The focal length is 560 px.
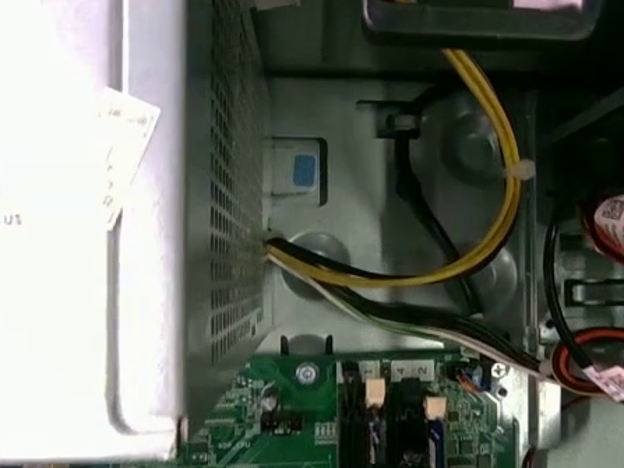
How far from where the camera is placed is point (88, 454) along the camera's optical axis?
0.06m

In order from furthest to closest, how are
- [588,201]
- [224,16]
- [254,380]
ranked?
1. [254,380]
2. [588,201]
3. [224,16]

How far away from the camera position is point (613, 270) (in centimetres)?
21.4

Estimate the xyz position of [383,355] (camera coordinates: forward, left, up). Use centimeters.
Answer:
(20.8, -2.7, -4.7)

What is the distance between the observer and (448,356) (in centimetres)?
20.6

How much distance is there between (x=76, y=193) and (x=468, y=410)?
7.00 inches

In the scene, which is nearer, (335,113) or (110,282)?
(110,282)

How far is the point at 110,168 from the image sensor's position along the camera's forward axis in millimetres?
66

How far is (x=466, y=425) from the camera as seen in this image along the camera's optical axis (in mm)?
203

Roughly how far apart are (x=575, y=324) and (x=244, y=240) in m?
0.15

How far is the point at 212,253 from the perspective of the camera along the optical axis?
86 mm

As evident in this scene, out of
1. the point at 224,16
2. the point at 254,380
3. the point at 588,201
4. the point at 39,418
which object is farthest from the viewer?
the point at 254,380

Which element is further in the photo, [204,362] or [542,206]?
[542,206]

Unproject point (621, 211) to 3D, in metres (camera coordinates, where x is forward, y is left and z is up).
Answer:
(0.150, -0.088, 0.007)

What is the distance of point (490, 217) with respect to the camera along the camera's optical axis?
22.0cm

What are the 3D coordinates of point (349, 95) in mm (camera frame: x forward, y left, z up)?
(224, -15, 55)

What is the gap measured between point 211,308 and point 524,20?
0.193ft

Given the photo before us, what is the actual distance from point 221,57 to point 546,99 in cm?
16.5

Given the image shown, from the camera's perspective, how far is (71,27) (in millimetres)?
68

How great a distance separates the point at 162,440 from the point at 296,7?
13.2 centimetres

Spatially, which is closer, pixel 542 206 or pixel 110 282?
pixel 110 282

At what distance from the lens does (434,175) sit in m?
0.22
